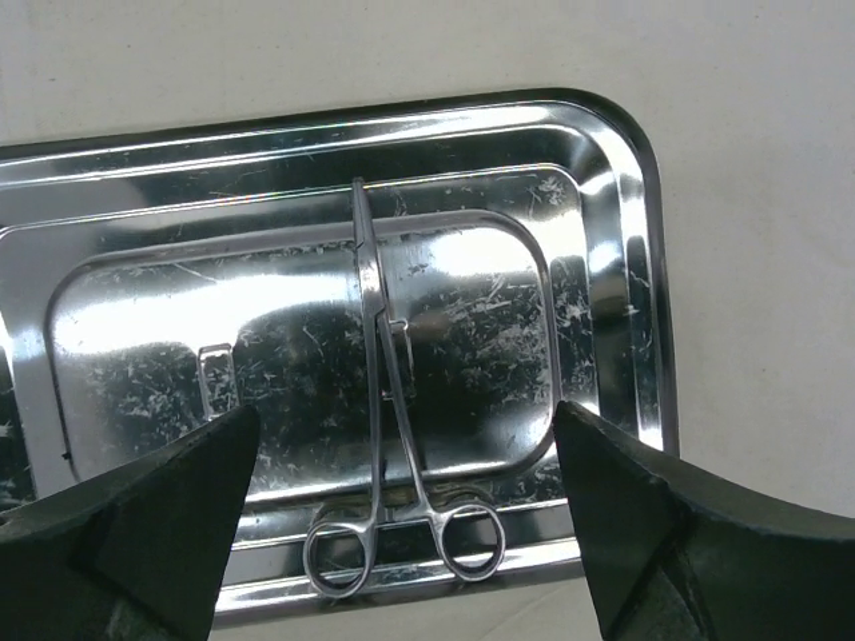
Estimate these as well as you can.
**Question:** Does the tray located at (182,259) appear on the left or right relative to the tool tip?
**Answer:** left

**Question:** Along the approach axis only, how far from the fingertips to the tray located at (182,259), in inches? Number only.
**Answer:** 1.9

